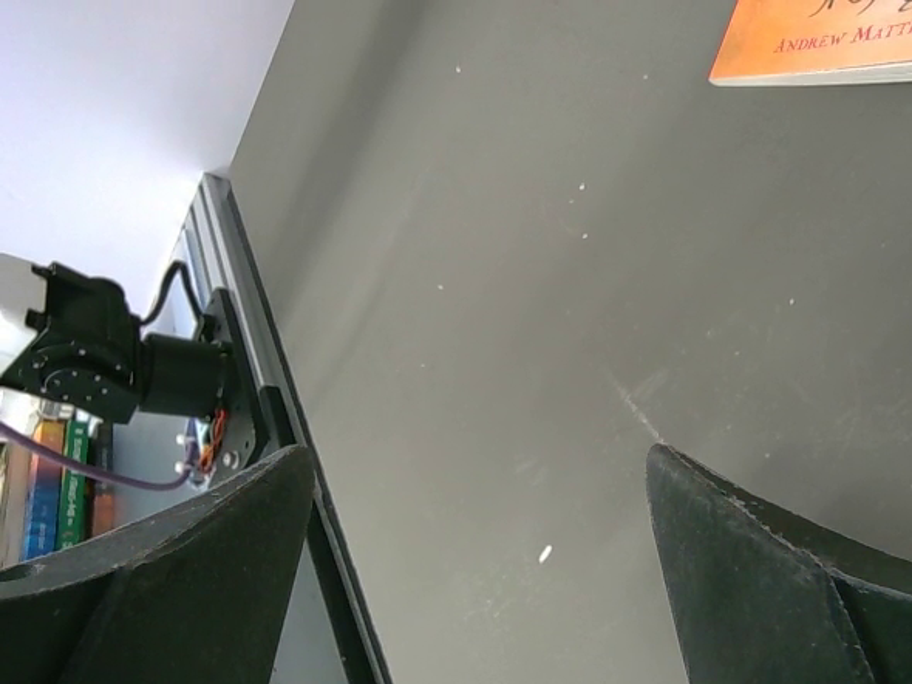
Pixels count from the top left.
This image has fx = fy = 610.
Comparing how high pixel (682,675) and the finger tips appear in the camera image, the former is lower.
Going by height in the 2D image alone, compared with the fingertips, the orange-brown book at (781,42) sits higher.
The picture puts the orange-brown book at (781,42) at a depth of 18 cm.
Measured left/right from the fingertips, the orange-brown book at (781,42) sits 9 cm right.
